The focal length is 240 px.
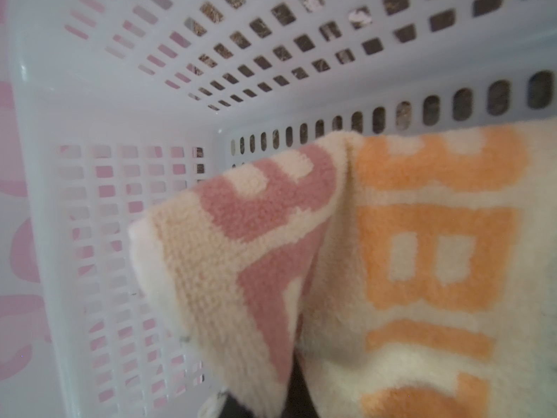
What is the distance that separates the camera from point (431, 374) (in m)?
0.09

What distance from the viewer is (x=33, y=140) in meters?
0.11

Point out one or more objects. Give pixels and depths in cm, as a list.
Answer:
- basket wall (120, 105): 12.7 cm
- cloth (413, 253): 7.8 cm

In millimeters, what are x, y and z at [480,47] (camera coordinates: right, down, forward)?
(66, -50, 82)

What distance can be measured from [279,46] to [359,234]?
0.07 m

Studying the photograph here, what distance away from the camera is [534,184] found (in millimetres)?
65

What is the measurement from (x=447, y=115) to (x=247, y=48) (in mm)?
82

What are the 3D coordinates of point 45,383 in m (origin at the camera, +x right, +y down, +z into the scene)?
(-0.202, 0.141, 0.195)

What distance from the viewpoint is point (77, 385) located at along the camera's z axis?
0.425 feet

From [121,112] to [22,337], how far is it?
7.62 inches

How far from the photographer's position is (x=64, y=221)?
121 mm

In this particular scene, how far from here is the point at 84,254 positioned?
12.8cm

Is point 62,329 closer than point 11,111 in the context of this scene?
Yes

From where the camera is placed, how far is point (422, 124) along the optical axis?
9.9 cm

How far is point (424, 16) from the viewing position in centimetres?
7.6

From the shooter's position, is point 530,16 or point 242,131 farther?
point 242,131

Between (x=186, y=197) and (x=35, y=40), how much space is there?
0.11m

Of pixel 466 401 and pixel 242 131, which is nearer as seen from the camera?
pixel 466 401
